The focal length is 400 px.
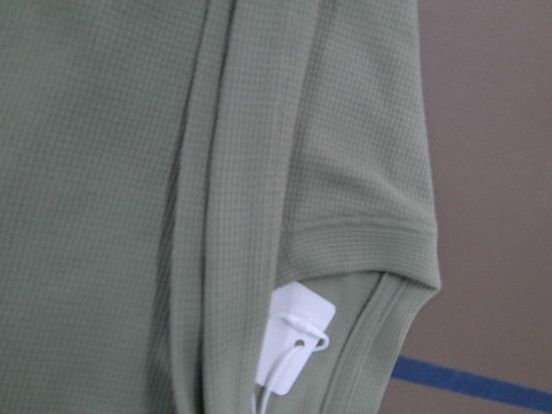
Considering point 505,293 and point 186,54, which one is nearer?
point 186,54

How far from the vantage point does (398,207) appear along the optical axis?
15.9 cm

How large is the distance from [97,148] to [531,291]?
18.9 centimetres

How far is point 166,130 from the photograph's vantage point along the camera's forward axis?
139 mm

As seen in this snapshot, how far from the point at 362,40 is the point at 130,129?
0.305 feet

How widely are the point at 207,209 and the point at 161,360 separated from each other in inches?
2.19

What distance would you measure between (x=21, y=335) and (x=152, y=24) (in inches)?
4.41

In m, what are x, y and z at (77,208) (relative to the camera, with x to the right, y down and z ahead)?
(-0.067, 0.001, 0.133)

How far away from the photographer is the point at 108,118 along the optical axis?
0.13 meters

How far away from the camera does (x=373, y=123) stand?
0.516 feet

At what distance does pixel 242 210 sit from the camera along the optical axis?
0.14 m

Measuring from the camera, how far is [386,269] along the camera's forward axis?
0.520 feet

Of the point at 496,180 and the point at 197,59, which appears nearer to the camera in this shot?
the point at 197,59

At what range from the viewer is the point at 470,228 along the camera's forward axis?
0.554 ft

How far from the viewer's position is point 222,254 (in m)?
0.14

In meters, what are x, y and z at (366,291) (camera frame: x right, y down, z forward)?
(0.036, 0.034, 0.158)

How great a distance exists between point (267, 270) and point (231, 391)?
0.150 ft

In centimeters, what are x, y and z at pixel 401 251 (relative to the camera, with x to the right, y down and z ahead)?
(5.0, 1.8, 16.0)

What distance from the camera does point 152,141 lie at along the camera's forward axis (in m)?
0.14

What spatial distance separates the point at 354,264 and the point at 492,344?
0.250 feet
